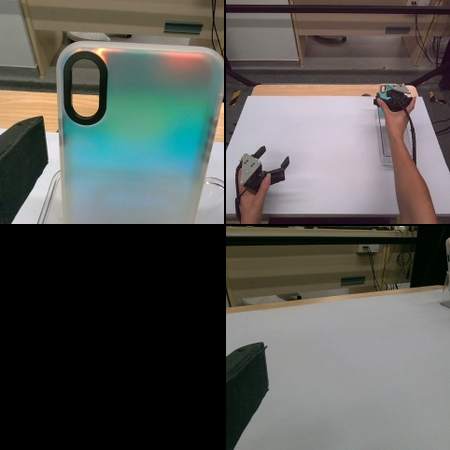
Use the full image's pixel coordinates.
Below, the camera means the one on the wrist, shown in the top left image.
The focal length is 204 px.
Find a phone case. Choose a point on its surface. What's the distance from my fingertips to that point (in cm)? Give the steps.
Where the fingertips would meet: pixel (135, 123), depth ≈ 11.2 cm
Phone case: pixel (141, 140), depth ≈ 9.9 cm
Forward = object depth − fingertip depth = 9.9 − 11.2 = -1.3 cm
Right of the fingertips ≈ 0.2 cm
Down from the fingertips ≈ 0.8 cm
Straight-line distance = √(forward² + right² + down²) = √((-1.3)² + 0.2² + 0.8²) = 1.5 cm
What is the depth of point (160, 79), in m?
0.088
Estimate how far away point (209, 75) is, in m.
0.086
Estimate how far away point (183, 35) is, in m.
1.186
